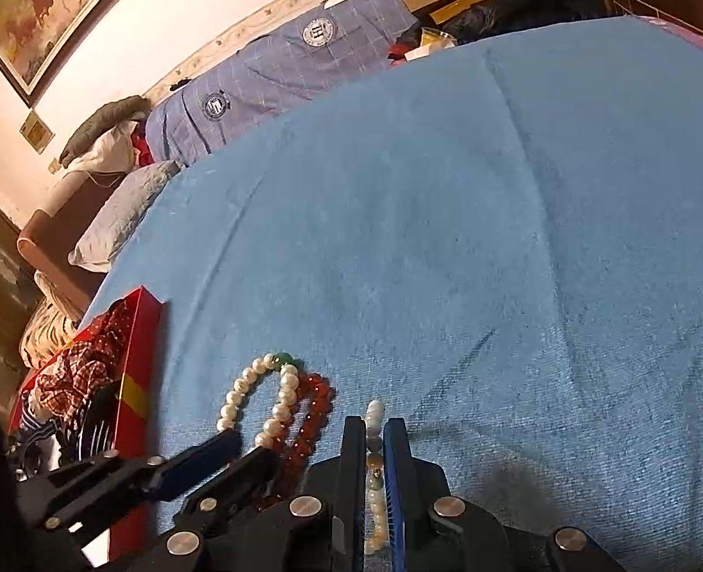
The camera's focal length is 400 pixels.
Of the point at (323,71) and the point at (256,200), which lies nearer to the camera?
The point at (256,200) is closest.
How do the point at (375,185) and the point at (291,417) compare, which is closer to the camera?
The point at (291,417) is closer to the camera.
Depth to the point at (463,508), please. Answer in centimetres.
The depth is 6.9 centimetres.
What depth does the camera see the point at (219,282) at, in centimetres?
The depth is 33.1 centimetres.
